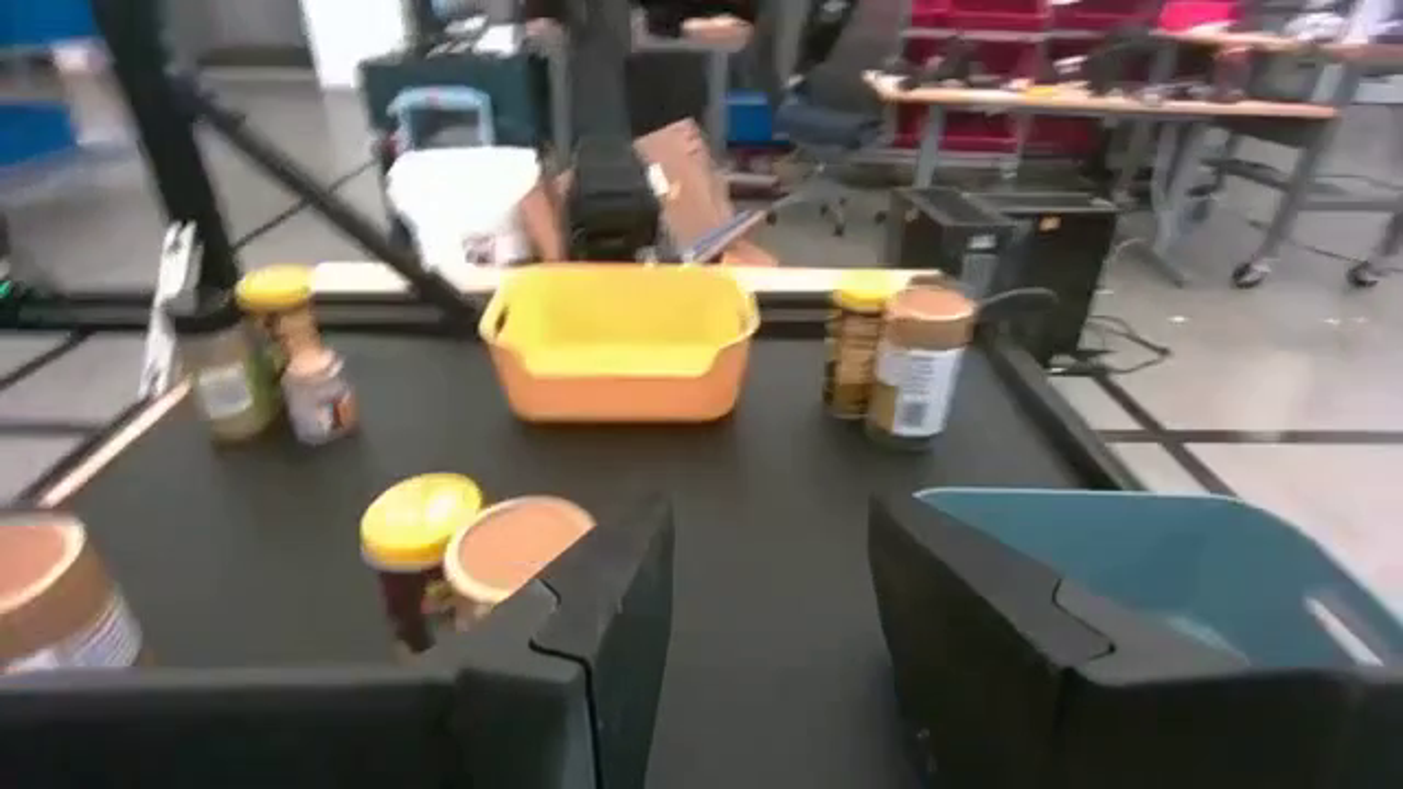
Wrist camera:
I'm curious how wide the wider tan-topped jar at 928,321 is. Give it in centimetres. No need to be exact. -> 6 cm wide.
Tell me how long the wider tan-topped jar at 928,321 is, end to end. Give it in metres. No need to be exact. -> Roughly 0.12 m.
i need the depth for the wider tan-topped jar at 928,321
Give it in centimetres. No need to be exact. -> Approximately 48 cm.
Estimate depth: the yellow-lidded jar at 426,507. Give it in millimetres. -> It's roughly 304 mm from the lens.
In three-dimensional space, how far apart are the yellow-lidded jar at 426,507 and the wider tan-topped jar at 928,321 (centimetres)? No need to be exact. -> roughly 34 cm
